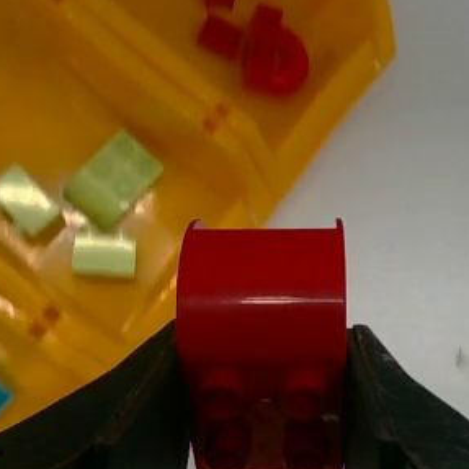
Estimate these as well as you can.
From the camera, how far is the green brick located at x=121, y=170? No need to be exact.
That's 0.34 m.
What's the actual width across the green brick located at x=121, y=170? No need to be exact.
Somewhere near 0.03 m.
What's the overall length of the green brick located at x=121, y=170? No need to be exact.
My estimate is 0.05 m.
